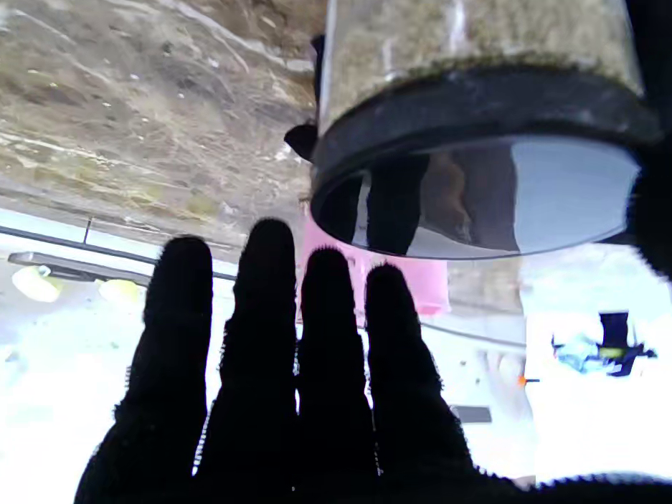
- From this vantage point, how far off is the surface at (589, 280)?
1. 0.513 m
2. 0.753 m
- 1.
- Compute the depth of the surface at (283, 149) in camera coordinates.
1. 0.165 m
2. 0.255 m
- 2.
- Compare the depth of the surface at (63, 315) and the surface at (467, 147); which is closer to the camera?
1. the surface at (467, 147)
2. the surface at (63, 315)
- 1.
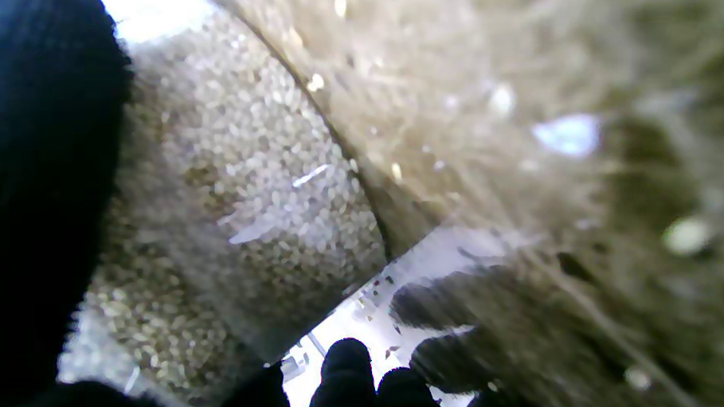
- From this vantage point, how far off is the surface at (506, 332)?
1. 0.036 m
2. 0.158 m
3. 0.075 m
- 3.
- Compute the depth of the surface at (77, 80) in camera coordinates.
1. 0.135 m
2. 0.288 m
3. 0.063 m
- 3.
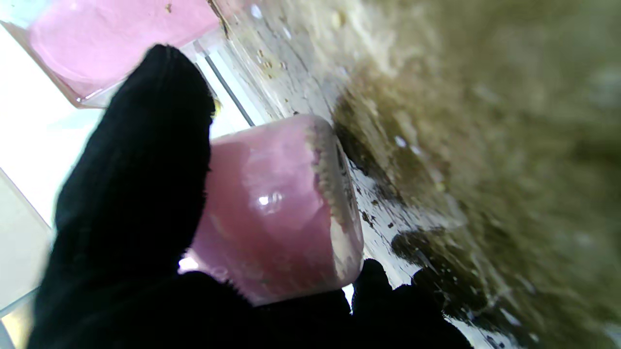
- From this vantage point, how far off is the surface at (226, 99)?
1. 0.482 m
2. 0.249 m
3. 0.935 m
- 1.
- Compute the depth of the surface at (300, 20) in camera coordinates.
1. 0.045 m
2. 0.070 m
- 2.
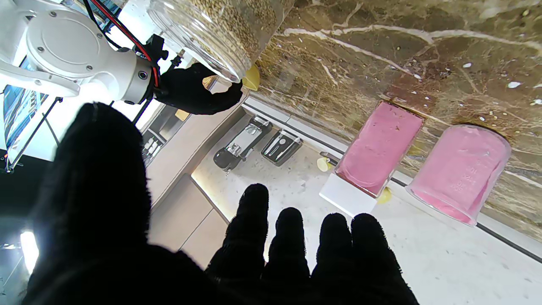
- From this vantage point, how far off is the surface at (444, 266)?
1. 0.409 m
2. 0.214 m
- 1.
- Compute the depth of the surface at (206, 176) in camera coordinates.
1. 0.748 m
2. 0.346 m
- 1.
